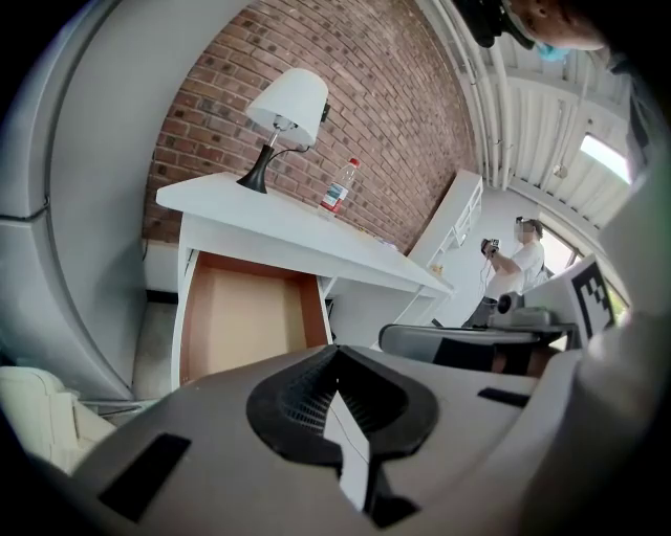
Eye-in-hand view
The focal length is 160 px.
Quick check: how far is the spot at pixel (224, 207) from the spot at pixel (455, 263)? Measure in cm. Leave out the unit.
284.6

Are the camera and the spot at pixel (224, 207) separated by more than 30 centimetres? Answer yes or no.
no

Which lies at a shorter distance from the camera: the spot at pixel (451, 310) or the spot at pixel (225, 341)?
spot at pixel (225, 341)

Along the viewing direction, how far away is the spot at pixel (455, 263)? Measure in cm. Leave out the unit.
214.4

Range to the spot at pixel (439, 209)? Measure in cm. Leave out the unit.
147.5

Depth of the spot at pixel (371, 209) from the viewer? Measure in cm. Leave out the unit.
110.5

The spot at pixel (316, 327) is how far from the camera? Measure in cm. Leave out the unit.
36.6

